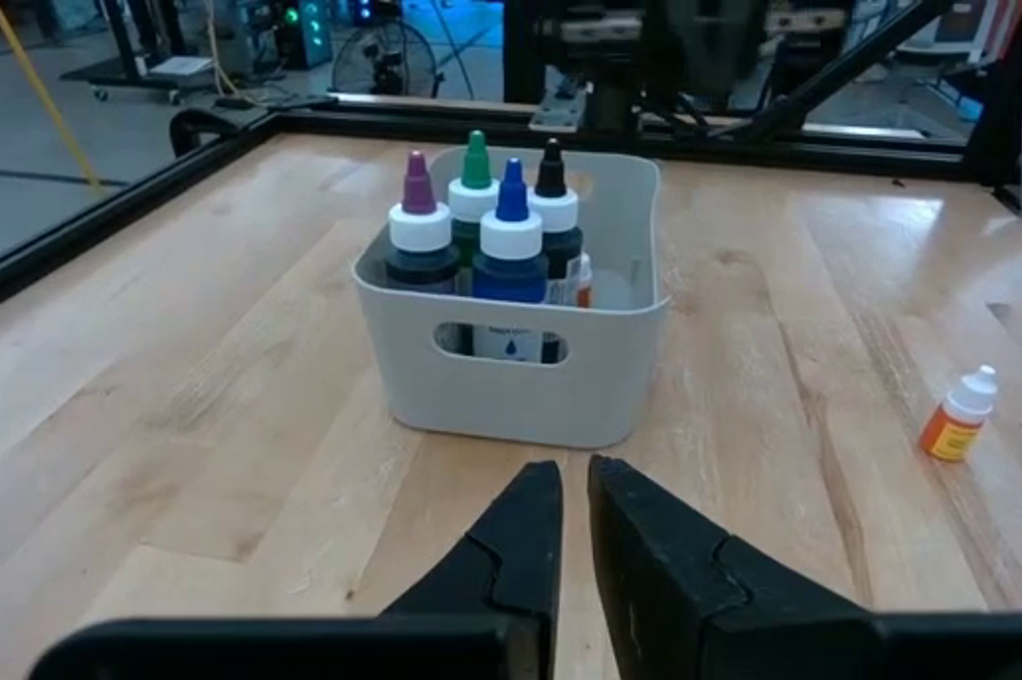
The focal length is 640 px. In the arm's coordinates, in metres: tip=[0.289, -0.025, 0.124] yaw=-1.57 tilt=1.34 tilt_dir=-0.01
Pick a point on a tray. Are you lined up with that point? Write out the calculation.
Tray: pixel (514, 376)
Spot straight below the gripper: below the image
Error right in the image ≈ -0.003 m
Error up in the image ≈ 0.155 m
Image right, in the arm's axes = (cos(yaw), sin(yaw)) = (cos(-1.57), sin(-1.57)) = (0.001, -1.000)
Image up, in the arm's axes = (-sin(yaw), cos(yaw)) = (1.000, 0.001)
Move = error right * image right + error up * image up = -0.003 * (0.001, -1.000) + 0.155 * (1.000, 0.001) = (0.155, 0.003) m
Target = tip + move = (0.289, -0.025) + (0.155, 0.003) = (0.444, -0.022) m
Length of the move = sqrt(0.155^2 + 0.003^2) = 0.155 m
Lined up (within 0.02 m)? 0.155 >= 0.02, so no
